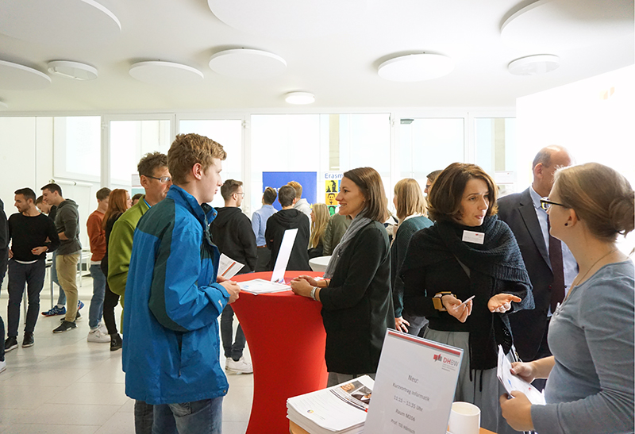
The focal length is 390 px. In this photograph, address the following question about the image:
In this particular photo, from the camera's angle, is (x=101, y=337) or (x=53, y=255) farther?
(x=53, y=255)

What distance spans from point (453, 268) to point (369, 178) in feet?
1.93

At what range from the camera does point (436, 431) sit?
823 millimetres

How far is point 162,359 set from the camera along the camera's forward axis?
54.6 inches

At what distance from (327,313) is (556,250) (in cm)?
132

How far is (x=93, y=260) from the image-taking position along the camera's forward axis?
4750mm

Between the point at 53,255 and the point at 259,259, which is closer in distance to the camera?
the point at 259,259

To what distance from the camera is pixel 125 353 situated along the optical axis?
1.49 metres

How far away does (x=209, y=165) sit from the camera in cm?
159

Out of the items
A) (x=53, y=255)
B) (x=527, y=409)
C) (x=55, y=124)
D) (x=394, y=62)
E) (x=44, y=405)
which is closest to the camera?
(x=527, y=409)

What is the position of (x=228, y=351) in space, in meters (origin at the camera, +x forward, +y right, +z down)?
(3.81, -0.86, 1.30)

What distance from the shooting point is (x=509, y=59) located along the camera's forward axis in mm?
4723

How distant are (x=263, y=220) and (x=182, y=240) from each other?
142 inches

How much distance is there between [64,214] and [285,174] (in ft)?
11.2

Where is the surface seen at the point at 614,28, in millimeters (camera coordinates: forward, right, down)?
(3621, 2736, -1732)

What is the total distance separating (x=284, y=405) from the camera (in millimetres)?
2168

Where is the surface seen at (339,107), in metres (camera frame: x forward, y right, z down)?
(6.92, 0.38, -1.93)

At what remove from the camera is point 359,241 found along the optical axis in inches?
72.3

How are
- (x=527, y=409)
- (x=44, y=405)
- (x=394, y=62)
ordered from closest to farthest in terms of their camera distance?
(x=527, y=409), (x=44, y=405), (x=394, y=62)

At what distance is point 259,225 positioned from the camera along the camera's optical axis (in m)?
4.93

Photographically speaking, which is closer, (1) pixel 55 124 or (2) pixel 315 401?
(2) pixel 315 401

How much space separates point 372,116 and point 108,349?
5.35 meters

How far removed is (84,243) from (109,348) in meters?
5.73
